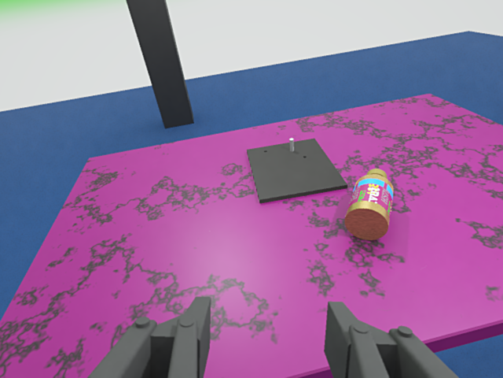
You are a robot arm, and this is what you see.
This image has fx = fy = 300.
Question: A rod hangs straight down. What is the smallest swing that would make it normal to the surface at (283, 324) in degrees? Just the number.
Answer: 0

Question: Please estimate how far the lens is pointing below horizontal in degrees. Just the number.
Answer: 35

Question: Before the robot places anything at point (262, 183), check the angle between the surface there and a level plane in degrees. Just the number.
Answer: 0

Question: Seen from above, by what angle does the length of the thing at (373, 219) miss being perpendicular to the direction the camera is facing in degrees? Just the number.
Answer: 65

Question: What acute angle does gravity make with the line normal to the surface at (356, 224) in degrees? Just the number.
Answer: 90

